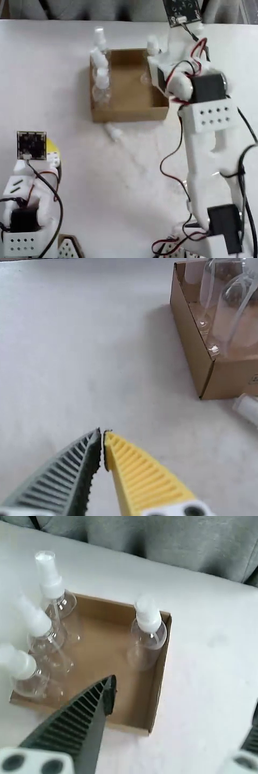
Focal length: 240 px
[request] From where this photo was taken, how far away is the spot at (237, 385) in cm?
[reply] 24.0
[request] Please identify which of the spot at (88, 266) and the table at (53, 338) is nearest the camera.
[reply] table at (53, 338)
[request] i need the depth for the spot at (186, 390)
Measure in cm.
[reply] 27.2
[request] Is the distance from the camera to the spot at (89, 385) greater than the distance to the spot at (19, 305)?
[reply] no
